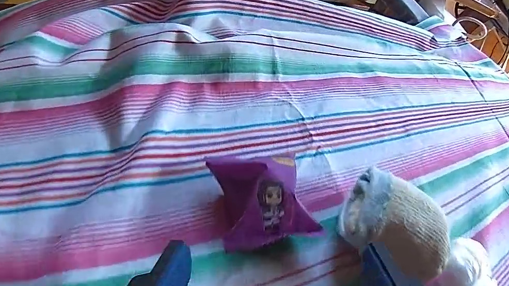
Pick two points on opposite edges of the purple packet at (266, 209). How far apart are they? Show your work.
Actual size ≈ 4.6 cm
Edge pixels: (255, 158), (274, 241)
Size in the image = √((274 - 255)² + (241 - 158)²) = 85 px
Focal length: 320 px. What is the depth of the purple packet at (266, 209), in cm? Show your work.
Depth = focal length × actual size / size in the image = 320 × 4.6 / 85 = 17.3 cm
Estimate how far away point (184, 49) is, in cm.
21.1
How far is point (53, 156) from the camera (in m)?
0.157
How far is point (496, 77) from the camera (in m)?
0.475
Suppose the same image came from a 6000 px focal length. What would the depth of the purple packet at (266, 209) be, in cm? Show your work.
Depth = focal length × actual size / size in the image = 6000 × 4.6 / 85 = 324.7 cm
